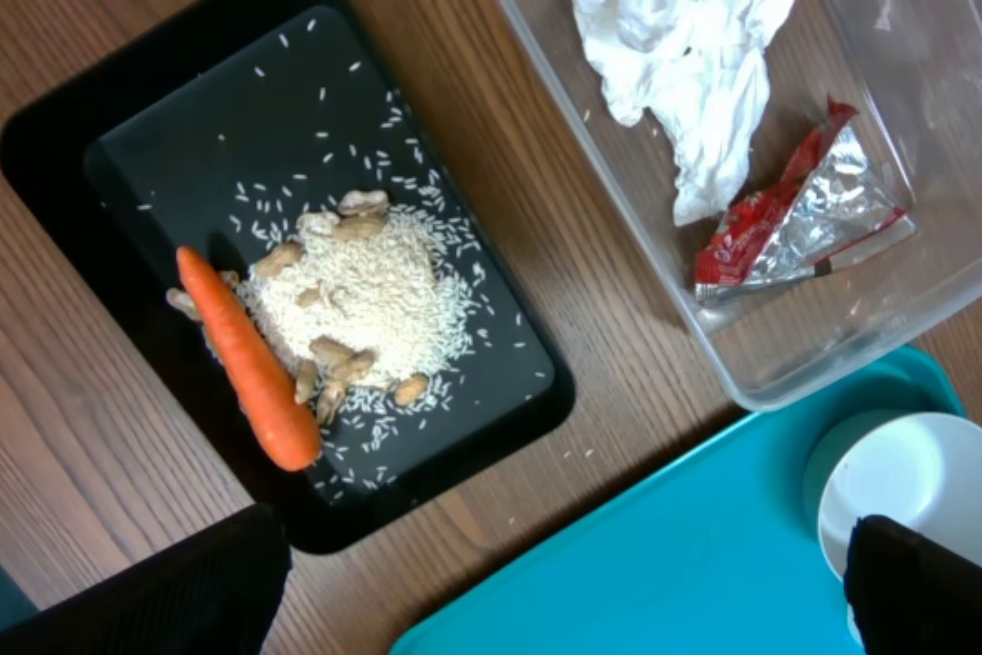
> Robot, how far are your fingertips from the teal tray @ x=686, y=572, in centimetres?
Looks like 33.0 centimetres.
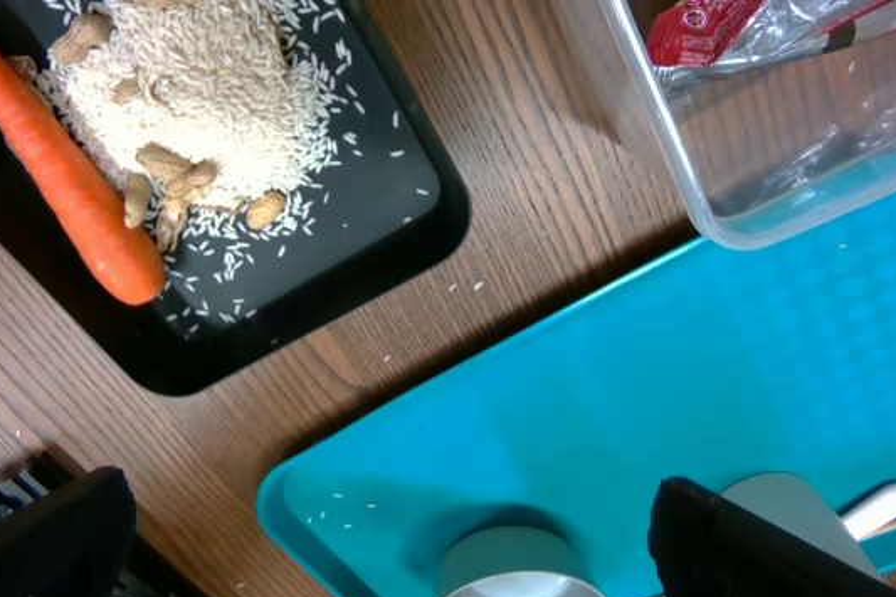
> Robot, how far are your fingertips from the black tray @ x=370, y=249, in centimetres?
Looks like 19.3 centimetres.
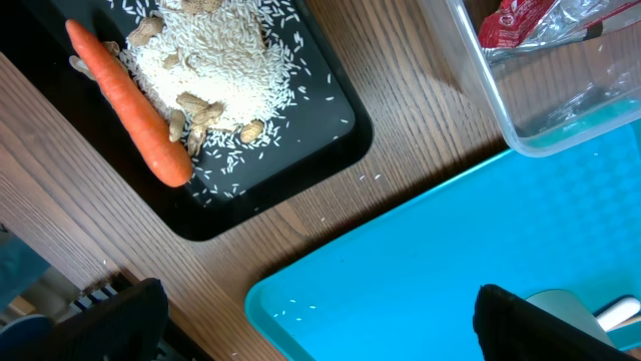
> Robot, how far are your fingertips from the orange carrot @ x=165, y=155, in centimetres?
Looks like 20.9 centimetres.
